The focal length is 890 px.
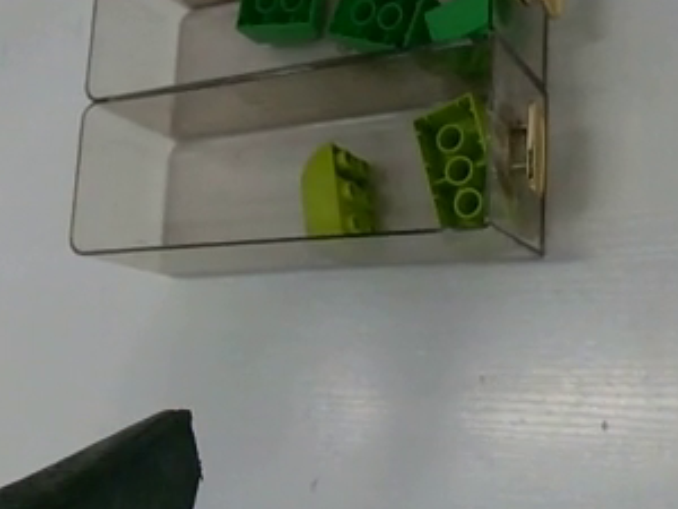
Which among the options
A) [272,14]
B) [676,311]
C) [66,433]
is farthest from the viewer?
[66,433]

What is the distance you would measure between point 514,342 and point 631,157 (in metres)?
0.096

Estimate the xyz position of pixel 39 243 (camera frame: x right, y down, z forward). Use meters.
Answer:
(-0.176, -0.005, 0.563)

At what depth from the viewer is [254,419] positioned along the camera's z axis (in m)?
0.454

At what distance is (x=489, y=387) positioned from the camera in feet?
1.279

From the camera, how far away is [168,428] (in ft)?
0.467

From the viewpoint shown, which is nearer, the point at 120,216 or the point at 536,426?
the point at 536,426

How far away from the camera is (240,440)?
456 mm

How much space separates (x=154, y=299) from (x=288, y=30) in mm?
162

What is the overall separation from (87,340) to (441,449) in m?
0.231

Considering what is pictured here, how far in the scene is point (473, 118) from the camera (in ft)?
1.325

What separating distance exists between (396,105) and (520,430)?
6.65 inches

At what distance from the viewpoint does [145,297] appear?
0.510 metres

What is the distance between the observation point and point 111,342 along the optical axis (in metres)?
0.517

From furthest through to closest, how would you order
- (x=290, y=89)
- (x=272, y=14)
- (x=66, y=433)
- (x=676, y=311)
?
(x=66, y=433), (x=272, y=14), (x=290, y=89), (x=676, y=311)

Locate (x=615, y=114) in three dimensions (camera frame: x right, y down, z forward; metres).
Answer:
(0.123, -0.062, 0.385)

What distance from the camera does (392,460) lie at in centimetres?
40.8

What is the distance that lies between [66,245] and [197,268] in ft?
0.369

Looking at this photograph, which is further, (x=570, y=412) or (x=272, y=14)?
(x=272, y=14)

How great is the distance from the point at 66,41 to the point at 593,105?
1.134ft

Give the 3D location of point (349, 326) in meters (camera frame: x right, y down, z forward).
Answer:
(0.006, 0.035, 0.436)

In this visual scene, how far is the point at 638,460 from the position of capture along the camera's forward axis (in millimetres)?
348

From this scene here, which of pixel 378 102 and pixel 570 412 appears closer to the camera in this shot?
pixel 570 412
